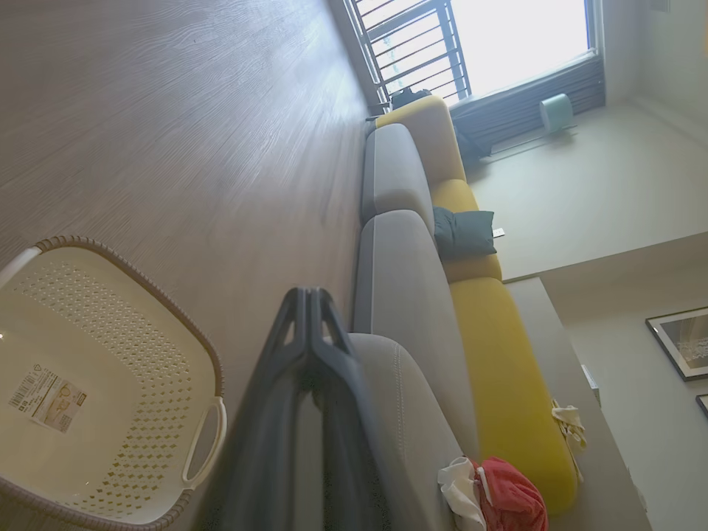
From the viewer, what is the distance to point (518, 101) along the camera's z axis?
3.255 m

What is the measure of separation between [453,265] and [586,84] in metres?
2.386

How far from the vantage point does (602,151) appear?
2856 millimetres

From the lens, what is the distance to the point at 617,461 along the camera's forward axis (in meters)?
1.450

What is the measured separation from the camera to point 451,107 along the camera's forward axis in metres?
3.367

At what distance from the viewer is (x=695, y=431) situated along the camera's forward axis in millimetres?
1648

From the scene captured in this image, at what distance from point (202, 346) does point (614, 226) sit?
2.600m

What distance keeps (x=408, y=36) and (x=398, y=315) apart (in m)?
2.811

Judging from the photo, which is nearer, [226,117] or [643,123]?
[226,117]

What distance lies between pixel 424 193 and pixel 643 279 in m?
1.420

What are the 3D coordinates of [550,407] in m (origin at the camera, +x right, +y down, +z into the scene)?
(0.757, 0.550, 1.469)

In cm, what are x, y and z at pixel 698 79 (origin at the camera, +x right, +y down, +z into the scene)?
(234.1, -126.3, 248.6)

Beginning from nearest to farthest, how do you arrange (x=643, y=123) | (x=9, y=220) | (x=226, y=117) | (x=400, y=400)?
1. (x=9, y=220)
2. (x=400, y=400)
3. (x=226, y=117)
4. (x=643, y=123)

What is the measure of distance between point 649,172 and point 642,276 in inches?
30.90

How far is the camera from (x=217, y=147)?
864 millimetres

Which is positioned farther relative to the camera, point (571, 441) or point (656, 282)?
point (656, 282)

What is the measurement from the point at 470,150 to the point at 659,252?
1.714 metres

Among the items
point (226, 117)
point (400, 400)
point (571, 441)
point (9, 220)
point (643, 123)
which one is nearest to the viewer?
point (9, 220)

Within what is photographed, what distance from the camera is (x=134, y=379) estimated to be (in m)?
0.492

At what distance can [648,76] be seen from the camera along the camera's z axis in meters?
2.962

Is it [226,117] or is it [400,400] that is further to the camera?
[226,117]

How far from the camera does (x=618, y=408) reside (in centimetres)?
183.1

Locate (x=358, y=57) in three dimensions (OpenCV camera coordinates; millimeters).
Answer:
(41, -1810, 3082)
